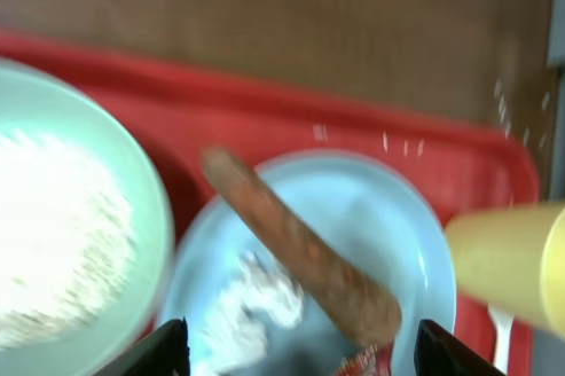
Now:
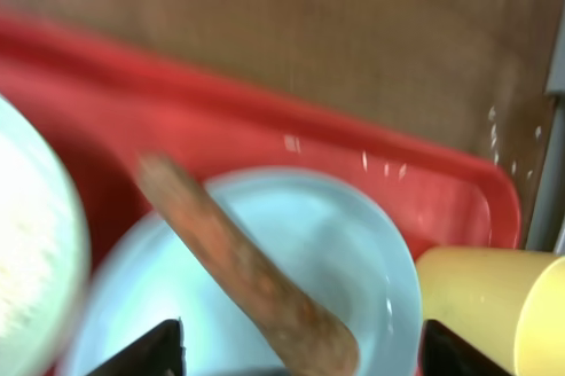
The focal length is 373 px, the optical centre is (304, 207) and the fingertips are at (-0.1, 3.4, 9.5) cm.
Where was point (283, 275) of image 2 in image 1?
[326, 244]
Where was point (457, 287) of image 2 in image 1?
[483, 247]
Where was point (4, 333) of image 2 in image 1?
[103, 305]
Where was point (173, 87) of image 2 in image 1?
[218, 93]
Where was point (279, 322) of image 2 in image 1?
[327, 283]
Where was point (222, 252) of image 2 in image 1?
[275, 225]
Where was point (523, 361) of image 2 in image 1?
[553, 304]
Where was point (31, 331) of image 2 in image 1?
[123, 303]
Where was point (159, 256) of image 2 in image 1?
[220, 237]
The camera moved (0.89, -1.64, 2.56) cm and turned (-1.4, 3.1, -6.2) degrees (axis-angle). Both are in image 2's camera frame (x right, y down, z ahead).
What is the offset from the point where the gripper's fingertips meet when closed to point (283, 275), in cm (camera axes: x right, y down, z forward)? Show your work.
Match in image 1: (326, 244)
Lens distortion: small
Corrected for the turn = (326, 244) rotated by (1.4, -3.1, 6.2) degrees = (302, 236)
Disparity in y = 236 - 275 = -39 px
Pixels from centre = 236 - 207 = 29 px
Depth = (focal length * move down - pixels from centre * move ahead) / disparity = (373 * (-1.64) - 29 * 2.56) / (-39) = (-611.72 - 74.24) / (-39) = -685.96 / (-39) = 17.6 cm
Right of the camera = (x - centre x) * depth / focal length = (283 - 304) * 17.6 / 373 = -1.0 cm
Down from the camera = (y - centre y) * depth / focal length = (275 - 207) * 17.6 / 373 = 3.2 cm
From the fingertips = (right, down, depth) - fingertips = (-1.0, 3.2, 17.6) - (-0.1, 3.4, 9.5) = (-0.9, -0.2, 8.1) cm
If I closed now, would that point be between the fingertips? no
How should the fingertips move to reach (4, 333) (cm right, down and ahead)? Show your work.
Match in image 1: (103, 305)
Lens distortion: small
Corrected for the turn = (103, 305) rotated by (1.4, -3.1, 6.2) degrees = (68, 274)
Disparity in x = 68 - 4 = 64 px
Pixels from centre = 68 - 304 = -236 px
Depth = (focal length * move right - pixels from centre * move ahead) / disparity = (373 * 0.89 - (-236) * 2.56) / 64 = (331.97 - (-604.16)) / 64 = 936.13 / 64 = 14.6 cm
Right of the camera ~ -11.9 cm
Down from the camera ~ 5.0 cm
From the fingertips = (right, down, depth) - fingertips = (-11.9, 5.0, 14.6) - (-0.1, 3.4, 9.5) = (-11.8, 1.6, 5.1) cm
If I closed now, would that point be between the fingertips? no
